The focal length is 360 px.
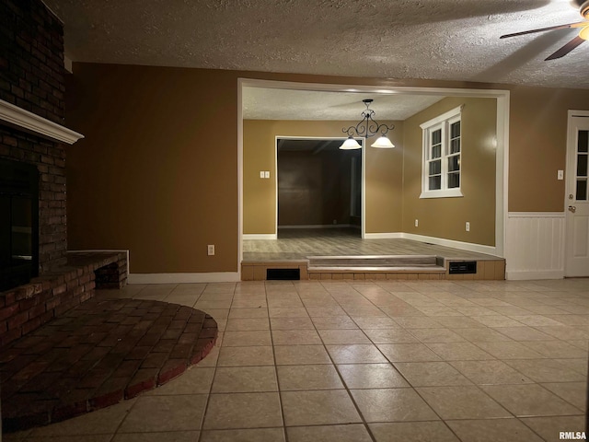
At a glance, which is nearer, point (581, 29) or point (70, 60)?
point (581, 29)

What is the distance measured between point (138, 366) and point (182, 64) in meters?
3.36

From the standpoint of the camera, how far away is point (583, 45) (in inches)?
137

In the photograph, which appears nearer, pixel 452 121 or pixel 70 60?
pixel 70 60

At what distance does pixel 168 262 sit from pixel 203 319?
5.39ft

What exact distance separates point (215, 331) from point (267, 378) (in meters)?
0.72

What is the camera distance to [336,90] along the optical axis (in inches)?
175

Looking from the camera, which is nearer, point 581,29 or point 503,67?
point 581,29

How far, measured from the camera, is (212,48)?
3668 mm

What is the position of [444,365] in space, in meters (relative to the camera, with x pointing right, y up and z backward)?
(0.87, -0.83, -2.11)

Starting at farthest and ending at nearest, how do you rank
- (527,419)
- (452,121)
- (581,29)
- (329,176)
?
(329,176) → (452,121) → (581,29) → (527,419)

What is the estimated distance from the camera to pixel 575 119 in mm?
4832

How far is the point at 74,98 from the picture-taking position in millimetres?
4074

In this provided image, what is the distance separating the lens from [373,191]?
7.44 m

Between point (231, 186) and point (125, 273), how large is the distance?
155cm

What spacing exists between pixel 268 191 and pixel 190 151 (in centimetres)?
312

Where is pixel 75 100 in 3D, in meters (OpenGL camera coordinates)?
(-2.45, 1.34, -4.08)

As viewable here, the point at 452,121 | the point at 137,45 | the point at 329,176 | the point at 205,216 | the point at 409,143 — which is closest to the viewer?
the point at 137,45

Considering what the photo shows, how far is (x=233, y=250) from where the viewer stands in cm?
434

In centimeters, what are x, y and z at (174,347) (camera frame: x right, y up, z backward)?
(-73, -77, -222)

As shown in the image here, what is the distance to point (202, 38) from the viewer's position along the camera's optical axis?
3449 millimetres

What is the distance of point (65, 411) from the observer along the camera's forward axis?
1.57 metres

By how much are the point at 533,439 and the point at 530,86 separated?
4.71 metres
